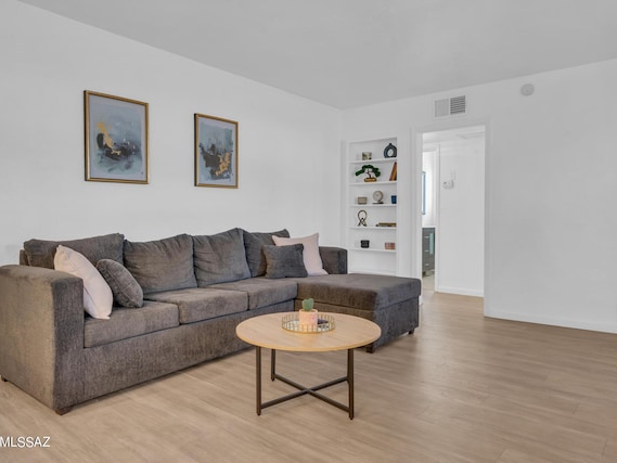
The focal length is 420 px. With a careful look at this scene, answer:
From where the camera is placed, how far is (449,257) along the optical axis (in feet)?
20.4

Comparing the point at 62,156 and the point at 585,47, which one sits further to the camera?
the point at 585,47

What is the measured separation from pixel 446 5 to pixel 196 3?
1.76 metres

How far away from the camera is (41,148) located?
304cm

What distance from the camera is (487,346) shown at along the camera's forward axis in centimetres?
360

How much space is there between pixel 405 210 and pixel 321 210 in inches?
43.9

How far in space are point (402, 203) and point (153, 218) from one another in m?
3.10

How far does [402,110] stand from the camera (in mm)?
5393

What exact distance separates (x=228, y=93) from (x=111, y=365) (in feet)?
9.81

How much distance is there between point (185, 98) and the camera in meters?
4.02

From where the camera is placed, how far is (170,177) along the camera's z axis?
3.92 meters

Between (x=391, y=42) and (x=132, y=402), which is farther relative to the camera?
(x=391, y=42)

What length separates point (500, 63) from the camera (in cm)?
414

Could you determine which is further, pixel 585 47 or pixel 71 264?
pixel 585 47

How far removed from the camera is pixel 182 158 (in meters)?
4.02

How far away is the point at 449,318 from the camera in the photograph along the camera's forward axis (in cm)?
464

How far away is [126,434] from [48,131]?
2.24m

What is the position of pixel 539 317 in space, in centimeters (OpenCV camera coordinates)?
(243, 90, 447)

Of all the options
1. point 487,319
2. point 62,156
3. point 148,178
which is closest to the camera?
point 62,156

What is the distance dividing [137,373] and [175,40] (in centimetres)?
271

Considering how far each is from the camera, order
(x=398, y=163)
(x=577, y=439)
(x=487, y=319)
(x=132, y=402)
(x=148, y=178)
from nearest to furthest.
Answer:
(x=577, y=439) < (x=132, y=402) < (x=148, y=178) < (x=487, y=319) < (x=398, y=163)

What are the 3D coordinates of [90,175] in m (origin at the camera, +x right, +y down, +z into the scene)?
(-1.72, -0.45, 3.30)

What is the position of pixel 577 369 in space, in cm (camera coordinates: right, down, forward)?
(194, 99, 306)
